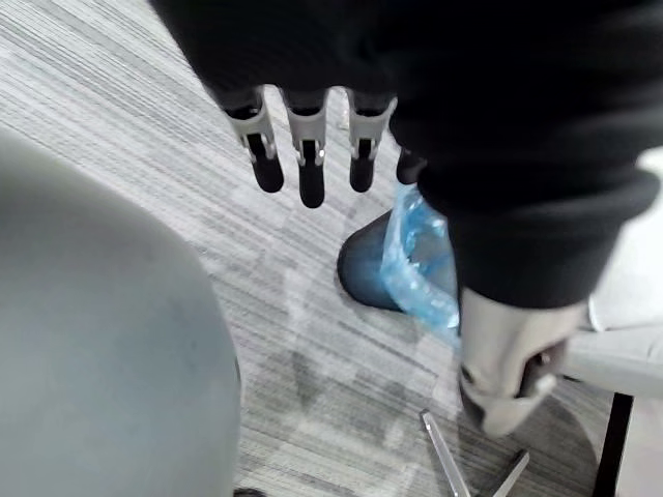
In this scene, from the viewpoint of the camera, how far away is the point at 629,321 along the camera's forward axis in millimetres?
434

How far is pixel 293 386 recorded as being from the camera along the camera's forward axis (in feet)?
1.832

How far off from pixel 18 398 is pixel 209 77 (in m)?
0.119

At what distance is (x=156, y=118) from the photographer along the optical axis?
1.711 ft

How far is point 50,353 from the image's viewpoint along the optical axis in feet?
0.361

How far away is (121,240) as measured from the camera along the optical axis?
15.6cm

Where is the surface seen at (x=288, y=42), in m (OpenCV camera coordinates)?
(-0.010, -0.042, 0.061)

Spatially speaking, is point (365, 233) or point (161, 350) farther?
point (365, 233)

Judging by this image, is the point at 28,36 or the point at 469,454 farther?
the point at 469,454

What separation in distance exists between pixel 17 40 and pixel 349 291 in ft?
2.176

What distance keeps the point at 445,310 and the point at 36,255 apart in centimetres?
33.7

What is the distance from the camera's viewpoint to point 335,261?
2.036 ft

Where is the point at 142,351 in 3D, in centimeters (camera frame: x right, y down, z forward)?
(-8.8, 4.2, 13.7)

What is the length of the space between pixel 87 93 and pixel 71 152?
0.100m

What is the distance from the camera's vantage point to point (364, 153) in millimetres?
152

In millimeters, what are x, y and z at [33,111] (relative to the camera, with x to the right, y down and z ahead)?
(-459, -216, 457)

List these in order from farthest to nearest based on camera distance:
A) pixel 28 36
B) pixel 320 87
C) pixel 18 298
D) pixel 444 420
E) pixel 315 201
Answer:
pixel 444 420, pixel 28 36, pixel 315 201, pixel 18 298, pixel 320 87

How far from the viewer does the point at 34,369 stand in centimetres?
10.6

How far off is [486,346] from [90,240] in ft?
0.538

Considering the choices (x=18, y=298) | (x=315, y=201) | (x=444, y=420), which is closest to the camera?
(x=18, y=298)

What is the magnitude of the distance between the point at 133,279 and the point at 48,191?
2.19 inches

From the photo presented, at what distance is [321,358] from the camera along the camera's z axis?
1.921 ft

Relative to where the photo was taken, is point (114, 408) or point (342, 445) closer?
point (114, 408)
